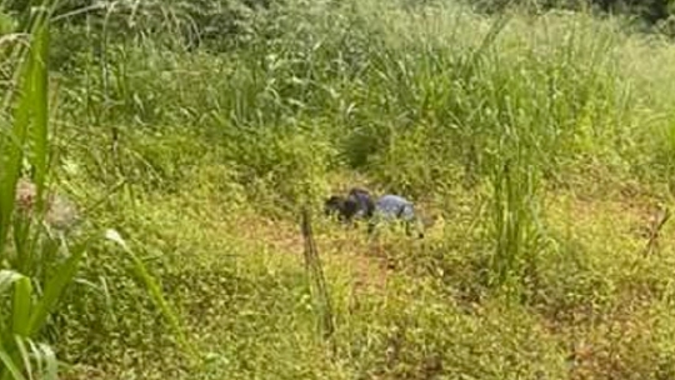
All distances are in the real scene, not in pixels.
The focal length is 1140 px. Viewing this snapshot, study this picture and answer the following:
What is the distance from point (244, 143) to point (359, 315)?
1.91 metres

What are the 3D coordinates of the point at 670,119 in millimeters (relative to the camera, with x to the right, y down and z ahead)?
(1570, -335, 5287)

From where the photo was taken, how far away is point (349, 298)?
3.37m

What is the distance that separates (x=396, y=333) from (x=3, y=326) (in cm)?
207

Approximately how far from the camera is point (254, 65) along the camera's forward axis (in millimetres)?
5619

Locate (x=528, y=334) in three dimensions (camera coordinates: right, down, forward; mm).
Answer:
(533, 404, 3155)

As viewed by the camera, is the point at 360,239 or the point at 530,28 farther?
the point at 530,28

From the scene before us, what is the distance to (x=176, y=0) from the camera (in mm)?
6196

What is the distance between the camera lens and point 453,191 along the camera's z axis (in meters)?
4.55

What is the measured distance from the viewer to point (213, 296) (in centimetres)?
332

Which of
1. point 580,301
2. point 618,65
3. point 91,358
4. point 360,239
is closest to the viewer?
point 91,358

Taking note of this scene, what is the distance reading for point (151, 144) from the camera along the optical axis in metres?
4.77

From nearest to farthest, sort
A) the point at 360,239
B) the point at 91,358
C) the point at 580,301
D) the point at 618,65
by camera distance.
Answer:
the point at 91,358, the point at 580,301, the point at 360,239, the point at 618,65

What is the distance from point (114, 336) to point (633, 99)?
3.56m

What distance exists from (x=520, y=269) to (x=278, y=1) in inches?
161

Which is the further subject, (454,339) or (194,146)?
(194,146)

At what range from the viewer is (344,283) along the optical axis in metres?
3.46

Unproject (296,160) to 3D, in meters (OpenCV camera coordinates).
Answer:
(-0.17, -0.12, 4.93)

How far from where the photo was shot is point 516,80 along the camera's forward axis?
17.0 feet

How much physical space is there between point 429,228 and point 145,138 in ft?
4.43

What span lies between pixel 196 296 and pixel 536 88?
249cm

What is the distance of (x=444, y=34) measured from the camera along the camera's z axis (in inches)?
243

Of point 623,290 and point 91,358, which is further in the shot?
point 623,290
